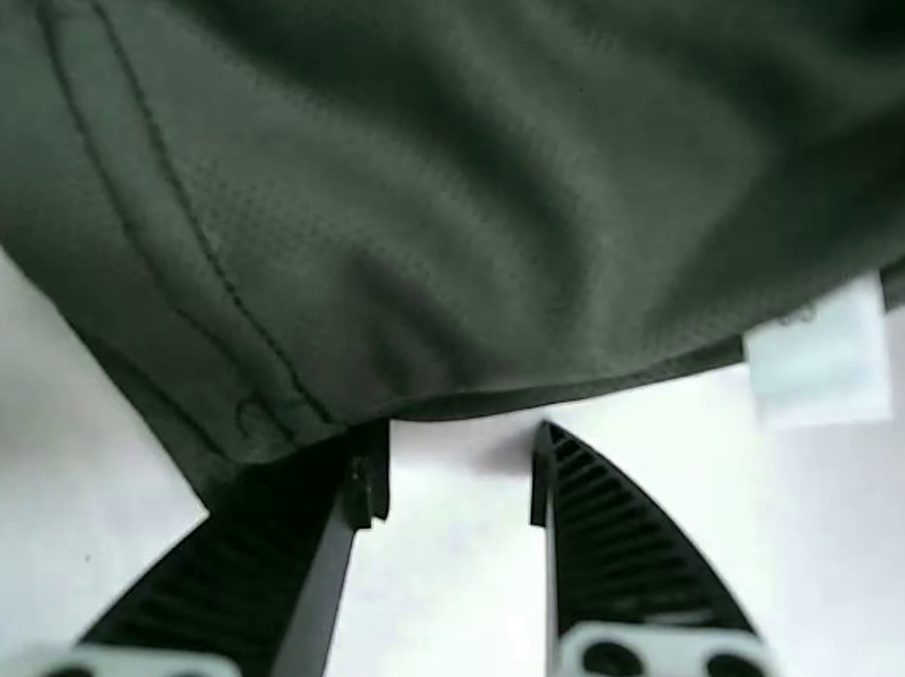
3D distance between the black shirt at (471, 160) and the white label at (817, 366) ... 6.4 cm
